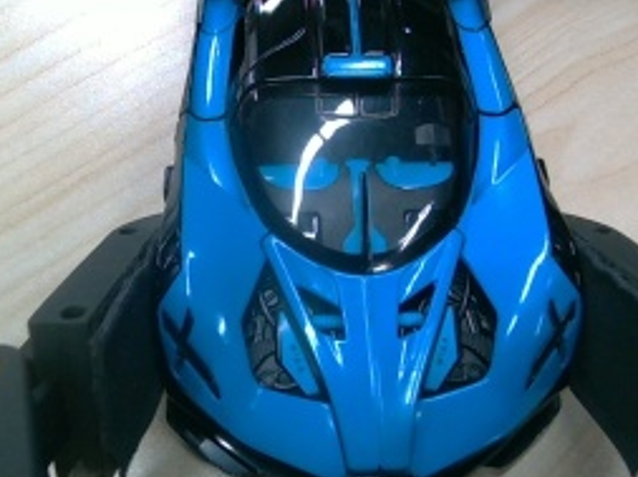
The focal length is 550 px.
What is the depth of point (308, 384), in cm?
7.2
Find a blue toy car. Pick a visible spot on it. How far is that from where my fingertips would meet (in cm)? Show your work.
Where the fingertips would meet: pixel (352, 251), depth ≈ 11.4 cm
Blue toy car: pixel (369, 309), depth ≈ 7.4 cm
Ahead = object depth - fingertip depth = 7.4 - 11.4 = -4.0 cm
Right of the fingertips ≈ -0.1 cm
Down from the fingertips ≈ 0.5 cm
Total distance = sqrt(ahead^2 + right^2 + down^2) = sqrt((-4.0)^2 + (-0.1)^2 + 0.5^2) = 4.0 cm
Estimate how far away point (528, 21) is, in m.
0.150
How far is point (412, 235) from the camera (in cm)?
7.8
